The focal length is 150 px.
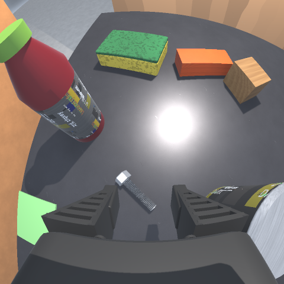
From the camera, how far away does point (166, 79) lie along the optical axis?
0.215m

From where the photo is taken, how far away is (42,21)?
4.723 ft

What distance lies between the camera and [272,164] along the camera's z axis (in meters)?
0.168

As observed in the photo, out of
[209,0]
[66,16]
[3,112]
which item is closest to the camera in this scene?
[209,0]

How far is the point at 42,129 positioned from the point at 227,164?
27.2 cm

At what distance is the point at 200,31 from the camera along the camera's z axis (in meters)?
0.249

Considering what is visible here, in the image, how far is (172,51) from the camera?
232mm

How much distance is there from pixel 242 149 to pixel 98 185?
0.195m

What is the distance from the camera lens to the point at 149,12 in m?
0.279

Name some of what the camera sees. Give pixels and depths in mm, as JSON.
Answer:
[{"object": "sponge", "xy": [133, 51], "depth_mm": 193}, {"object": "tile", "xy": [32, 217], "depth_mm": 165}, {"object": "bottle", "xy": [47, 82], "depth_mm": 87}, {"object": "block", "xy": [202, 62], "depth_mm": 186}, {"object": "can", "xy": [272, 219], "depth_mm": 58}, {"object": "bolt", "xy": [132, 187], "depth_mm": 164}]

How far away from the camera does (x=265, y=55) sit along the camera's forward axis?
0.751 ft

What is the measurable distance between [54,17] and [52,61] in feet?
8.073

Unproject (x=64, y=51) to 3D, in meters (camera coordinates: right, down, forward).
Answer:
(-0.703, -0.831, 1.103)

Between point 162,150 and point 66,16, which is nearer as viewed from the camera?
point 162,150

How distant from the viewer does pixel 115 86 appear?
0.711 feet

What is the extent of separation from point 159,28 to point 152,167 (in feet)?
0.903

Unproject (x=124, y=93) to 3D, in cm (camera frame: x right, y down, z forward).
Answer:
(-2.5, -6.9, 21.1)
